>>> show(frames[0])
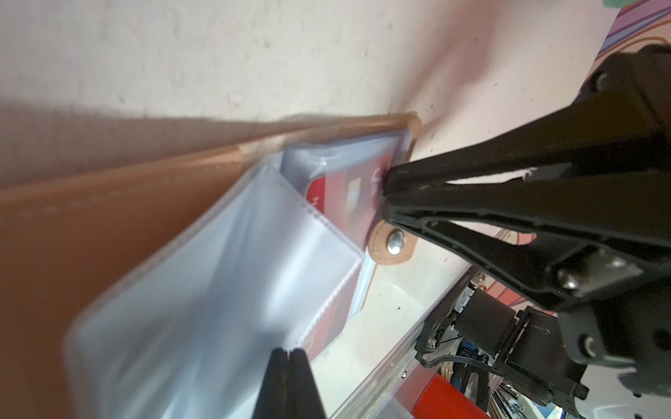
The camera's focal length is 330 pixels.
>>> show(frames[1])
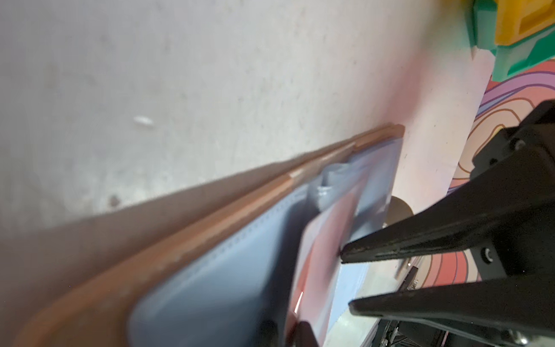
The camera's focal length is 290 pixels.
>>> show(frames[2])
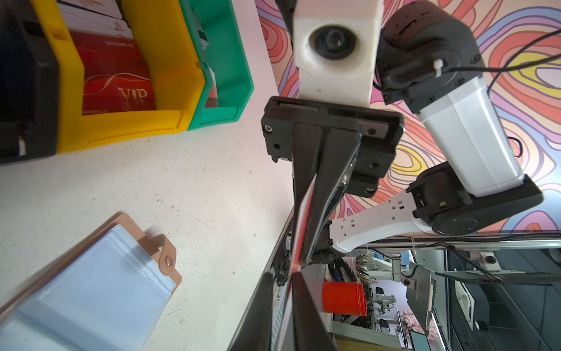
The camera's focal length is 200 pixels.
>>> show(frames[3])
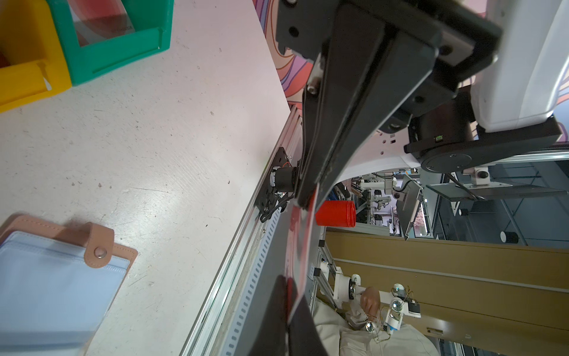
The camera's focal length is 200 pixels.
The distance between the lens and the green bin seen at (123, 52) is 8.0 inches.
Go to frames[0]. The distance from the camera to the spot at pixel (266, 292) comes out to 3.4 inches.
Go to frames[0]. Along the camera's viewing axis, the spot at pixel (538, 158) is 4.7 inches out.
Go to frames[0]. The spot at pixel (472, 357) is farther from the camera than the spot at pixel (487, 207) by 15.0 inches.
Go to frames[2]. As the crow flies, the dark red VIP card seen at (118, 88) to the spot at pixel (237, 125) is 8.9 inches.
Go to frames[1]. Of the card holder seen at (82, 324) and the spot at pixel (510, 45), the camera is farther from the spot at pixel (510, 45).
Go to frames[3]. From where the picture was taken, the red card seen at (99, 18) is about 8.1 inches away.
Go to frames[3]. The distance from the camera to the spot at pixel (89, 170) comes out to 8.1 inches.
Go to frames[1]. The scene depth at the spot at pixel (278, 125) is 2.7 inches.
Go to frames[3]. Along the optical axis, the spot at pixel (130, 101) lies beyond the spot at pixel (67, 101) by 1.9 inches.
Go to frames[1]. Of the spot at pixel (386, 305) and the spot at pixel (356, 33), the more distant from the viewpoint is the spot at pixel (386, 305).
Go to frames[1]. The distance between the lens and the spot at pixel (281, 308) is 3.7 inches.
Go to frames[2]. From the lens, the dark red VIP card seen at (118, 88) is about 7.7 inches away.
